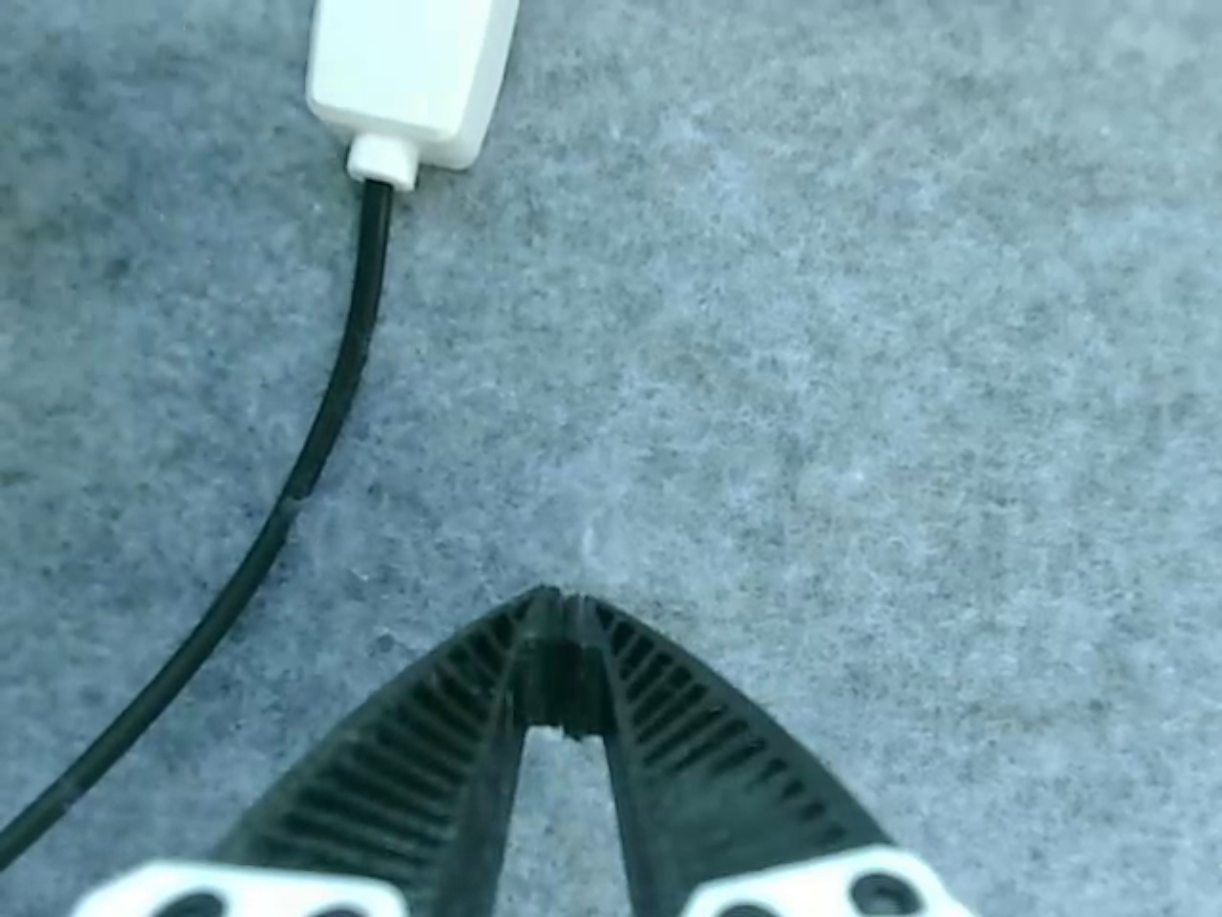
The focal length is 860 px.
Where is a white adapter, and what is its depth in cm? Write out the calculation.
Pixel: (405, 71)
Endpoints: (308, 94), (497, 94)
Size in pixels = 497 - 308 = 189 px
Physical size ≈ 3.2 cm
Distance from the camera = focal length * physical size / size in pixels = 860 * 3.2 / 189 = 14.6 cm
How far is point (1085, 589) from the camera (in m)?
0.152
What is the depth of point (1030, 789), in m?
0.147
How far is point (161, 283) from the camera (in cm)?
15.7
